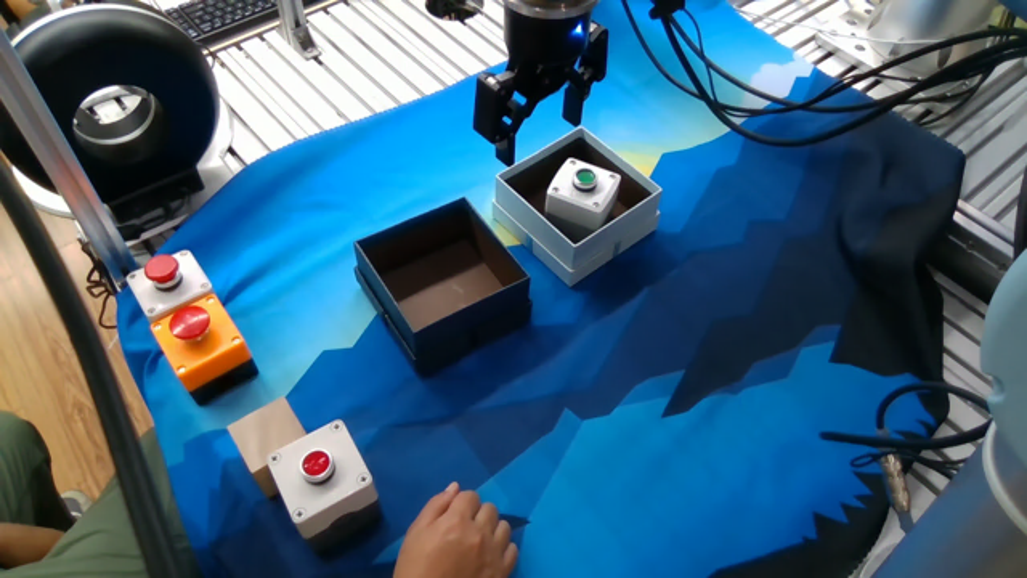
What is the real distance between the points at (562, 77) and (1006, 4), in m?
0.38
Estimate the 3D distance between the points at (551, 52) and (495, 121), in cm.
7.8
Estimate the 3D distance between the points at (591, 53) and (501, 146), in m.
0.12
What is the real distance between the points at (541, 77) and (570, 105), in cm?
9.7
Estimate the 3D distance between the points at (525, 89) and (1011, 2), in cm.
38.4
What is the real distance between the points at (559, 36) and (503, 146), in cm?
12.4
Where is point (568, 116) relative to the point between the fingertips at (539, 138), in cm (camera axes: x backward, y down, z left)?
-1.7, -2.6, -3.0
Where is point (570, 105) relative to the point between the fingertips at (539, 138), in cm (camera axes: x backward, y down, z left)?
-0.5, -3.5, -3.1
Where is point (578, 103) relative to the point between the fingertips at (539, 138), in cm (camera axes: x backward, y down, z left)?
0.6, -3.4, -3.8
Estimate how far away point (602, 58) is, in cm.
71.0
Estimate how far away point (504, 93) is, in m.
0.65
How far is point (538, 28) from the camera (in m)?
0.61
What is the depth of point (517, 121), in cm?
68.2
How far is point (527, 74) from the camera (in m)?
0.65
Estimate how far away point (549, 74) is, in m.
0.66
